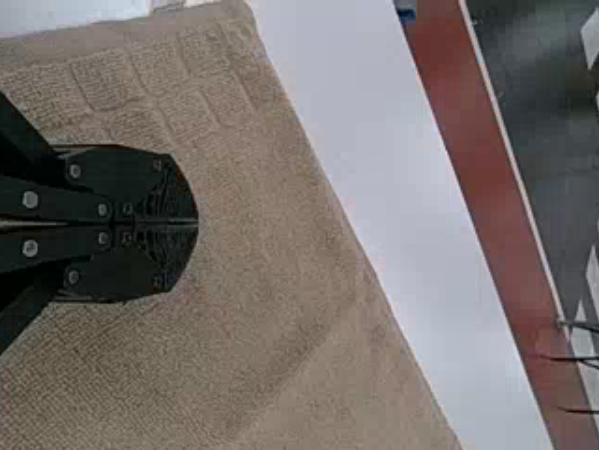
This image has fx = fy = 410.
> depth from camera for the spot at (437, 75)
A rough figure will do. Don't use digits.
Two hundred thirteen centimetres
> Tell me the distance from the viewpoint to the cloth at pixel (246, 214). A rough figure will do. Don't use digits.
Twenty-five centimetres
> Tell me whether the spot at (171, 47) is closer to the camera than the spot at (525, 235). Answer yes or no.
Yes
> Determine the distance from the spot at (427, 27) to the cloth at pixel (246, 214). A rough figure will do. Don't use digits.
Two hundred twenty-eight centimetres
> At what distance from the camera does the spot at (429, 79) appear? A rough figure will do. Don't use digits.
Two hundred seven centimetres
> Along the viewing direction, how far away is the spot at (377, 381)? A rough figure will do. Don't use digits.
Thirty-one centimetres
> What's the z-distance of the spot at (87, 398) from the camera? A rough figure will do. Don't use digits.
Eighteen centimetres
